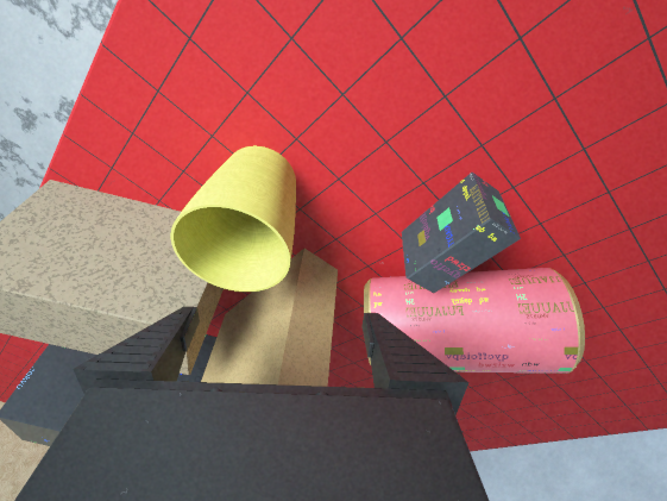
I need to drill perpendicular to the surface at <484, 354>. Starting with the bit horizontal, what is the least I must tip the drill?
~71°.
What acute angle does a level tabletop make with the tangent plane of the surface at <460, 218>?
~90°.
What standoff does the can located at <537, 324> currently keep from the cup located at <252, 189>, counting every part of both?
~7.1 cm.
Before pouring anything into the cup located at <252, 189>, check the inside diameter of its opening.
~5.7 cm.
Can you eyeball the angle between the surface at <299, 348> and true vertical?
~0°.
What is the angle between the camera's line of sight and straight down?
~45°.
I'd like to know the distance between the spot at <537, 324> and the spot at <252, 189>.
~17.5 cm.
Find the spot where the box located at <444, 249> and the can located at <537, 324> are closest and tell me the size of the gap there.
~0.9 cm.
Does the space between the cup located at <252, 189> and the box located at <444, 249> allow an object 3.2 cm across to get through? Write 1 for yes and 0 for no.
1
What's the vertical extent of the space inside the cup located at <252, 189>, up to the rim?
~6.5 cm.
